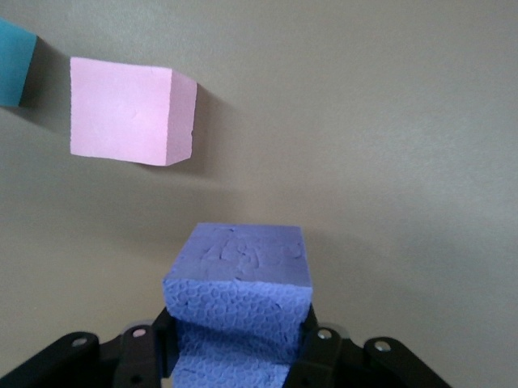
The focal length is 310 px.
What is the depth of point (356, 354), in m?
0.110
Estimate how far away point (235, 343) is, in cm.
12.5
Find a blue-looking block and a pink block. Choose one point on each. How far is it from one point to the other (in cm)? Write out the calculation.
Blue-looking block: pixel (17, 40), depth ~ 22.7 cm
Pink block: pixel (132, 109), depth ~ 19.1 cm
Difference in the image plane ~ 11.6 cm
Depth difference = 22.7 - 19.1 = 3.6 cm
Straight-line distance = sqrt(difference in the image plane**2 + depth difference**2) = sqrt(11.6**2 + 3.6**2) = 12.1 cm
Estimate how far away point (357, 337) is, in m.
0.288
